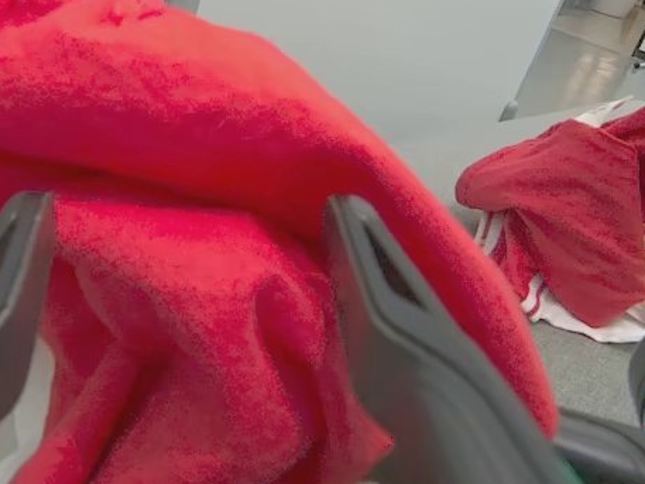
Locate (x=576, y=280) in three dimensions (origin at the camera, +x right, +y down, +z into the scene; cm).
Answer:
(16.3, 2.5, 49.7)

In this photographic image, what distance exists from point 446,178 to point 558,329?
0.740 ft

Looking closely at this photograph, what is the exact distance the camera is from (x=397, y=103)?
1.198m

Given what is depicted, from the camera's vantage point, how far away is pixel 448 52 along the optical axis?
4.012 ft

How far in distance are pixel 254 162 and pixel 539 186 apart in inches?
16.42

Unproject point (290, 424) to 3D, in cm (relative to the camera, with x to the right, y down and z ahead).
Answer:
(-0.5, 2.9, 11.0)

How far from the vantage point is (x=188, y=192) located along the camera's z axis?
0.121m

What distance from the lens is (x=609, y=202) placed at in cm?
48.5

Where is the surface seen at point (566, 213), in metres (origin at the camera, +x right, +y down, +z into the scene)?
(0.156, -0.019, 0.492)

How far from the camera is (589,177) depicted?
0.488 metres

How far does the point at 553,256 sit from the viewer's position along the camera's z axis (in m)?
0.501

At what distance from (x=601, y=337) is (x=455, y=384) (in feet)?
1.463

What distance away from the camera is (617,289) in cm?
49.0

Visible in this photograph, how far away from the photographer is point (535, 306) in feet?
1.643

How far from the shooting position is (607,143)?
48.7cm
